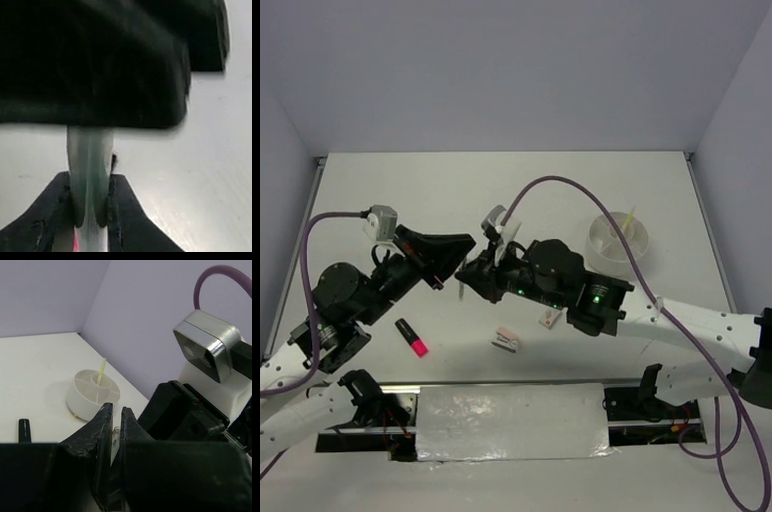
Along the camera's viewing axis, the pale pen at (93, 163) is 12 centimeters out.
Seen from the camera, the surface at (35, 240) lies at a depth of 9 centimeters.
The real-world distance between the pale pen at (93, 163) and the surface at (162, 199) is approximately 34 centimeters.
